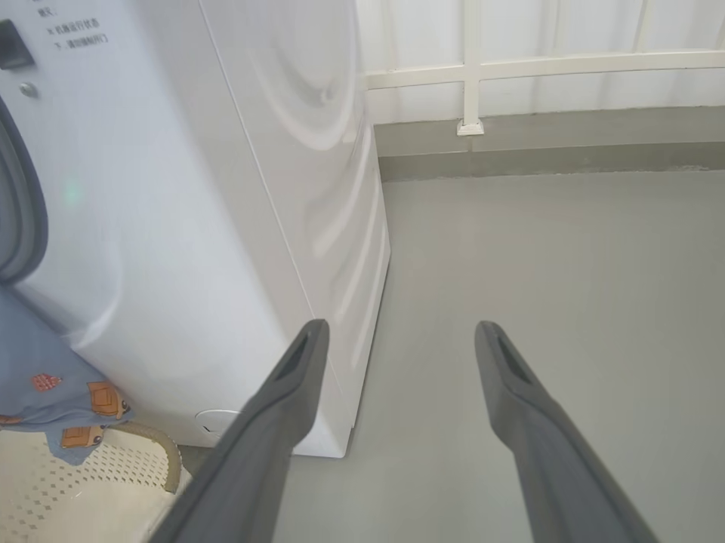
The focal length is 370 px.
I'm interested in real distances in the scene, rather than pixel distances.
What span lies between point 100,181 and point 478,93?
102.1 cm

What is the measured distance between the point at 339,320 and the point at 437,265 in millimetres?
370

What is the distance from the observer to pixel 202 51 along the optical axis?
22.1cm

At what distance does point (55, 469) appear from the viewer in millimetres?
489

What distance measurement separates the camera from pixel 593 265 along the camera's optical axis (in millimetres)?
692

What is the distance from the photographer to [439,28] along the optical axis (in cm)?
100.8

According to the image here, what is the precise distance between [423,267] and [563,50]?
0.735 metres

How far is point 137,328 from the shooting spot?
33.8 centimetres

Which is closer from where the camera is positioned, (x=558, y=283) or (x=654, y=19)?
(x=558, y=283)

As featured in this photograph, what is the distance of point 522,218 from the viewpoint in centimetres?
85.8

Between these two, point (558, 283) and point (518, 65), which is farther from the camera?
point (518, 65)

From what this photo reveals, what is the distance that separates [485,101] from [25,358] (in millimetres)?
1207

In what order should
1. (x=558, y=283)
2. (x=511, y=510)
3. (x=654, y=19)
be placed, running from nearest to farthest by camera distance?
(x=511, y=510) → (x=558, y=283) → (x=654, y=19)

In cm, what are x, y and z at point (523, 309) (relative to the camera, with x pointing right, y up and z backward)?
(28.6, -6.8, -63.5)

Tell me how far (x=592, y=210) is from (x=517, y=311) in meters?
0.392

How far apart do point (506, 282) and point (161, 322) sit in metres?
0.583

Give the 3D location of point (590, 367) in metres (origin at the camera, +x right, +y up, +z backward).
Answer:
(0.340, -0.143, -0.517)

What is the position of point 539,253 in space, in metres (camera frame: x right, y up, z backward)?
(0.368, 0.039, -0.750)

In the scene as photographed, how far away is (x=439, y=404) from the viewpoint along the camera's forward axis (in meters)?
0.517

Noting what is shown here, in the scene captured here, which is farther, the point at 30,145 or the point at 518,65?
the point at 518,65

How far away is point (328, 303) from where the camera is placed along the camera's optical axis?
41.9 cm

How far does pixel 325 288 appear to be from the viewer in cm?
41.1

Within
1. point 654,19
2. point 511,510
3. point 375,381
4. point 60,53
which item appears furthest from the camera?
point 654,19
